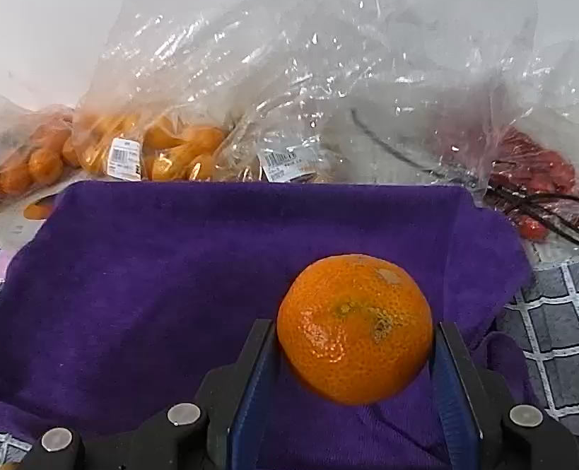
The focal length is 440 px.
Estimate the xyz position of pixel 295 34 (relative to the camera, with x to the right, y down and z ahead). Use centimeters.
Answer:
(0.1, -15.3, 31.1)

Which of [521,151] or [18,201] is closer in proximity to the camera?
[521,151]

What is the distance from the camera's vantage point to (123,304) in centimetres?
29.1

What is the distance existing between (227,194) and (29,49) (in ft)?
1.14

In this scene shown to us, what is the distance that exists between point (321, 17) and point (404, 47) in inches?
2.87

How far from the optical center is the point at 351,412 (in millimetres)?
219

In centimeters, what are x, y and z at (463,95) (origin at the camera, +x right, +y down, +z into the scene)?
(10.8, -8.9, 25.1)

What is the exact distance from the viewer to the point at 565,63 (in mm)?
327

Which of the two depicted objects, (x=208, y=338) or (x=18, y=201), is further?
(x=18, y=201)

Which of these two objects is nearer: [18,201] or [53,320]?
[53,320]

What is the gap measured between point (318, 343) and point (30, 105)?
54.2 cm

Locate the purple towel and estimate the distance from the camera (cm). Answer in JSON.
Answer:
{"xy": [206, 279], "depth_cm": 30.1}

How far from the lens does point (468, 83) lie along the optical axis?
24.2cm

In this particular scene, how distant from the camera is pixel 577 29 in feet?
1.07

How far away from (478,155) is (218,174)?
0.21m

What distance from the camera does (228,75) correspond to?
35.7 centimetres

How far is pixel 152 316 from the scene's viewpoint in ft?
0.93

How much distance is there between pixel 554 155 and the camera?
319 millimetres
